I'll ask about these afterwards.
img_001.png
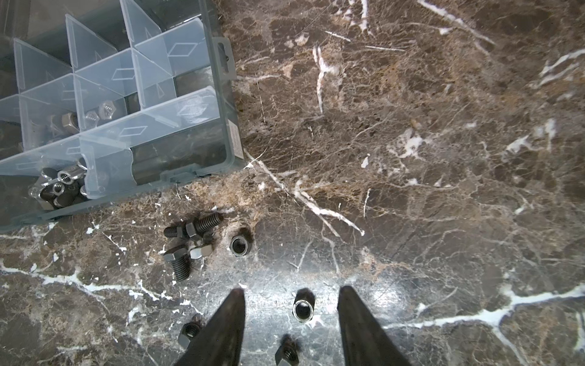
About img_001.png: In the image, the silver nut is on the left.
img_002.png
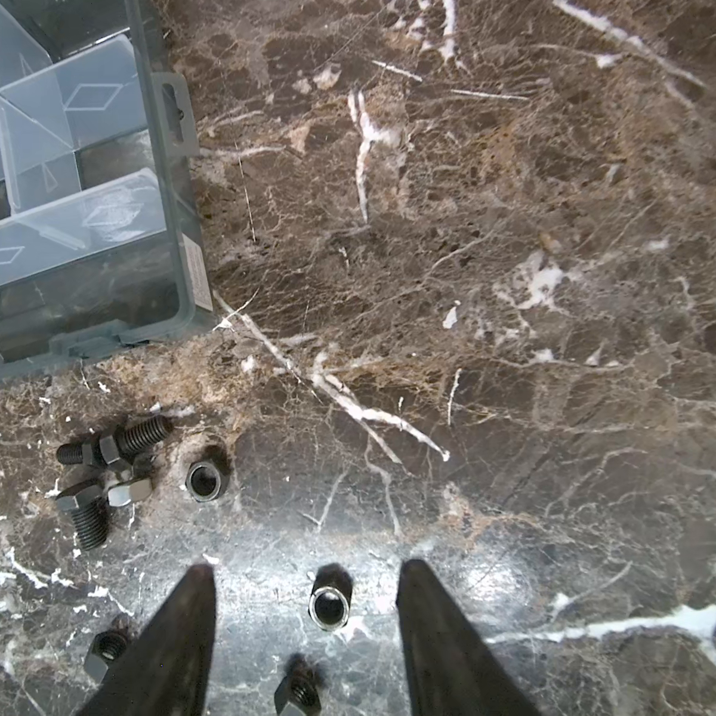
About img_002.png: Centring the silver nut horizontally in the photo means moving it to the right.
